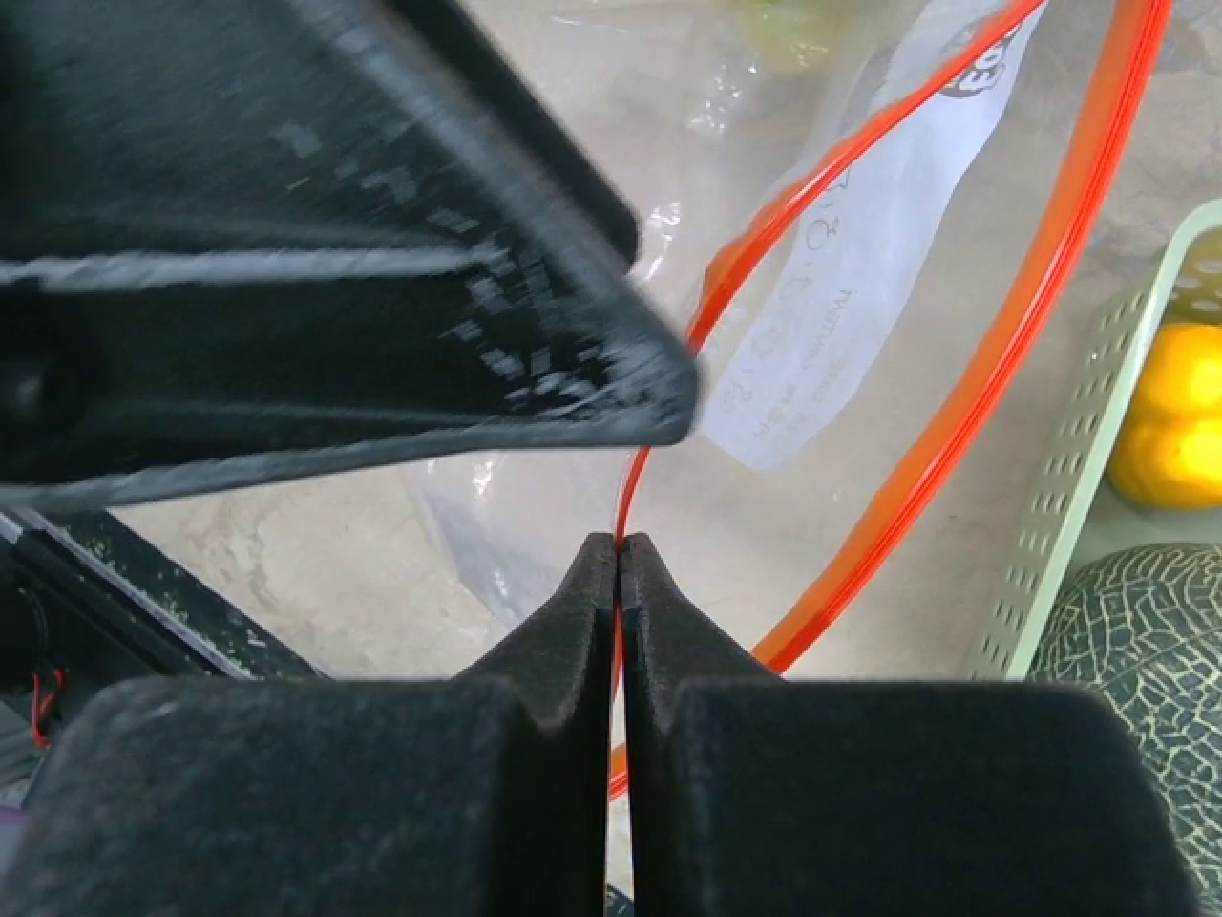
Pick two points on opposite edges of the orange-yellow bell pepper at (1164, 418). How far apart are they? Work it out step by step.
Real span ≈ 5.9 cm
Edge pixels: (1164, 327), (1164, 507)
Span in the image = 507 − 327 = 180 px
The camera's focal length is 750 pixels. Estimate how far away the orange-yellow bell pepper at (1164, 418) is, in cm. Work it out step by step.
Distance = focal length × real span / span in the image = 750 × 5.9 / 180 = 24.6 cm
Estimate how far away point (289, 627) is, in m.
0.387
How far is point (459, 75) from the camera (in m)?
0.129
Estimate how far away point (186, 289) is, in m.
0.075
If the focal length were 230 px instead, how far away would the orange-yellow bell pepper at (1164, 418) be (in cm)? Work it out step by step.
Distance = focal length × real span / span in the image = 230 × 5.9 / 180 = 7.5 cm
